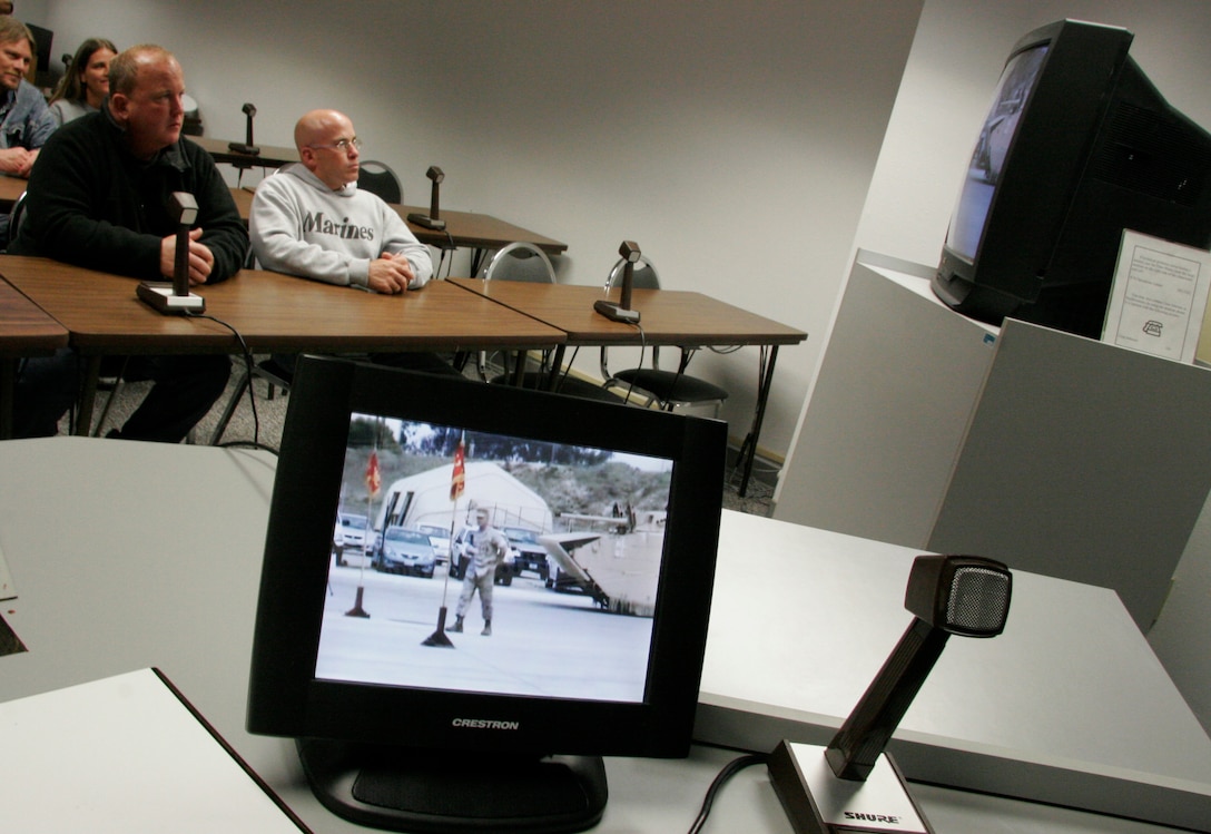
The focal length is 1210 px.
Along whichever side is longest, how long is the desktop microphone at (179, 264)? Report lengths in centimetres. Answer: Approximately 24.1 cm
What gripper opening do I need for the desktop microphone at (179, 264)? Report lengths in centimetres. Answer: Approximately 9.9 cm
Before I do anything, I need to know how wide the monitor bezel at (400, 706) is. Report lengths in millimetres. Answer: Approximately 410 mm
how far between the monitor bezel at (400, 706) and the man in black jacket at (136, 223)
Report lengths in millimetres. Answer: Approximately 2104 mm
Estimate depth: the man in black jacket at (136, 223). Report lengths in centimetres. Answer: Approximately 285.7 cm
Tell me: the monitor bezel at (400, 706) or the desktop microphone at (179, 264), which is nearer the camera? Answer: The monitor bezel
